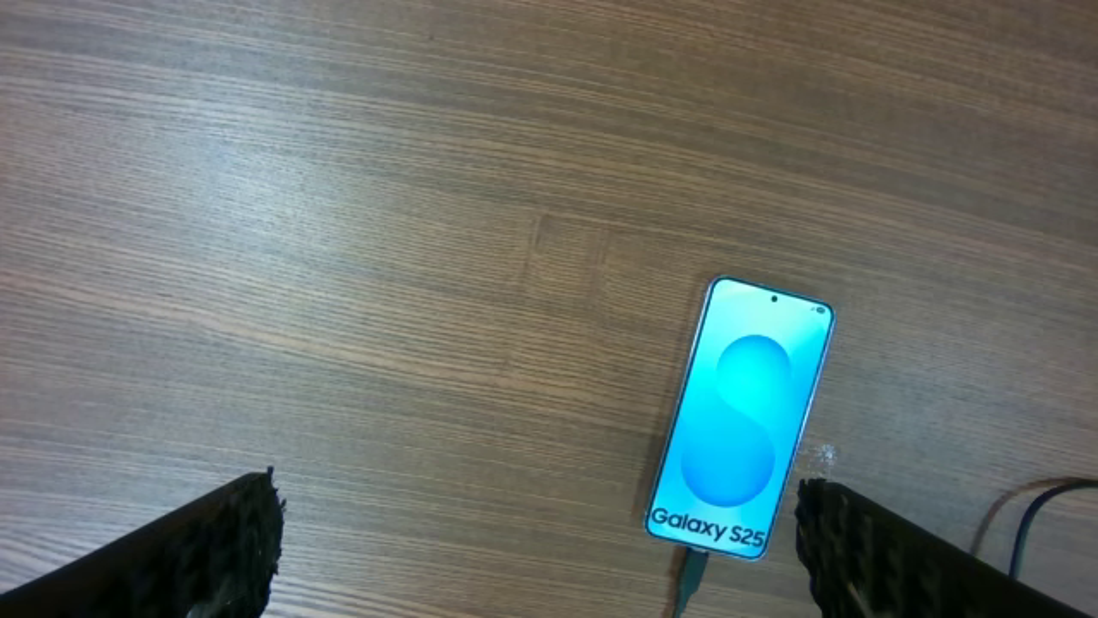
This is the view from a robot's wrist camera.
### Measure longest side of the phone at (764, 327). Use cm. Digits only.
14.5

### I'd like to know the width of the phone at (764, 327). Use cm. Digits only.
7.0

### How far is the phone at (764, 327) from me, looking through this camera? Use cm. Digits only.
29.6

